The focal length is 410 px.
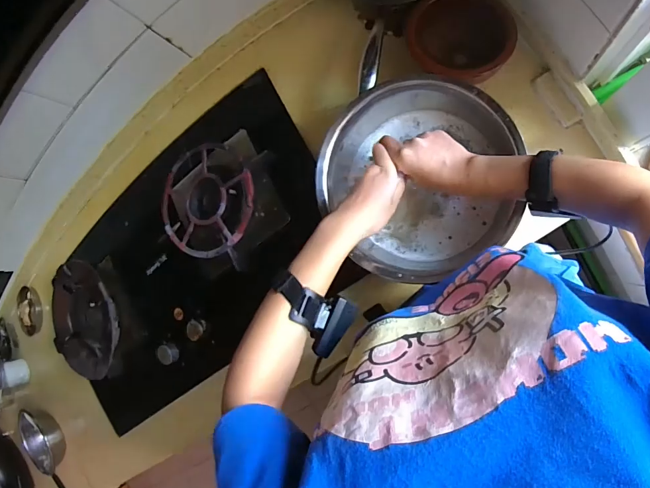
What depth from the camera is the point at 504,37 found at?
1.612ft

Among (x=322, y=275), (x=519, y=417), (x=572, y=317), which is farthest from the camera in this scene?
(x=322, y=275)

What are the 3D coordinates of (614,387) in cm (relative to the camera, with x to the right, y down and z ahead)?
(14.2, 7.3, 15.7)

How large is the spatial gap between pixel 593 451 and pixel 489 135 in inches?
19.12

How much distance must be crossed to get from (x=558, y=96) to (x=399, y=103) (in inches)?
9.95

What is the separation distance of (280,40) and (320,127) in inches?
8.19

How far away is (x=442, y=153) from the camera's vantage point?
0.469 metres

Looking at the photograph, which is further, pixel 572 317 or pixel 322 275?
pixel 322 275

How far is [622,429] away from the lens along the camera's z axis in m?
0.136

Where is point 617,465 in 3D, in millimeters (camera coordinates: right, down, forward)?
(123, 99, 125)

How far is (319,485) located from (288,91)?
61.9 cm

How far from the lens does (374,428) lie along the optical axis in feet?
0.762

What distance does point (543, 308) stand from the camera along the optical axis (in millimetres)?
237

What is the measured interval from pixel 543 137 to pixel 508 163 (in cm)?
20.1

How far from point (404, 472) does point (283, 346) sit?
20.8cm

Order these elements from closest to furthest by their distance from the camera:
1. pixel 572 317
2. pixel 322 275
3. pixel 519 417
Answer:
pixel 519 417 → pixel 572 317 → pixel 322 275

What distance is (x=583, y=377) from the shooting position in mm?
172

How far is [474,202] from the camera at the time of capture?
0.545 m

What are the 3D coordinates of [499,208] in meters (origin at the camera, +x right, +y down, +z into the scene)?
(0.247, -0.053, 0.544)

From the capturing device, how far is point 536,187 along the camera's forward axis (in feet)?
1.243

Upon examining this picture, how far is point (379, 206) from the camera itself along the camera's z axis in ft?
1.530
